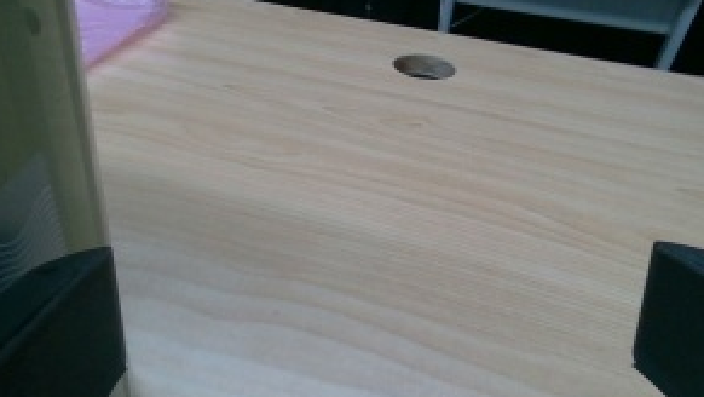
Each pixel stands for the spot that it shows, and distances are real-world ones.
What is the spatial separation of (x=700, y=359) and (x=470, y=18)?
85.77 inches

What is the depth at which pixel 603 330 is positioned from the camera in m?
0.218

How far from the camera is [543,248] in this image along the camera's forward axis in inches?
10.12

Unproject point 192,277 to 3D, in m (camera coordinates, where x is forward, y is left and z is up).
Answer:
(0.222, 0.069, -0.034)

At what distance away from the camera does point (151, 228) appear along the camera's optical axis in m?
0.245

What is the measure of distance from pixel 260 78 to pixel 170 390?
0.839 ft

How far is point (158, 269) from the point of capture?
22.4cm

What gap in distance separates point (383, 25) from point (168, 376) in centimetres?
39.4

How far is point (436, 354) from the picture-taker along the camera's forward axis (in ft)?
0.661

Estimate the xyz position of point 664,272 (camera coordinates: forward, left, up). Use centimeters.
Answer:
(8.7, -5.1, -1.2)

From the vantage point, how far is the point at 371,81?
394 millimetres

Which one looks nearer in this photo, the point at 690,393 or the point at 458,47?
the point at 690,393

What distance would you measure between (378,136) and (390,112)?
34mm

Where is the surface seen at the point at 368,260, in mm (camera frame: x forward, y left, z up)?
(240, -7, -28)

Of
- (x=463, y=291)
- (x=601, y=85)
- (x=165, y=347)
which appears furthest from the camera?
(x=601, y=85)

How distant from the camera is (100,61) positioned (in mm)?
388

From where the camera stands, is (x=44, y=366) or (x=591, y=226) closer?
(x=44, y=366)

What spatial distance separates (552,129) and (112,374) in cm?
33.0

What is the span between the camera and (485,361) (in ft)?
0.659

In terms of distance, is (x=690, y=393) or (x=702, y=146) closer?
(x=690, y=393)

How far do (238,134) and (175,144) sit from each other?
3.8cm

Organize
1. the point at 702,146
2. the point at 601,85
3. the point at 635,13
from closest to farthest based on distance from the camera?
the point at 702,146, the point at 601,85, the point at 635,13

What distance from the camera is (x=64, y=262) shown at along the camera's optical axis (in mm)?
81
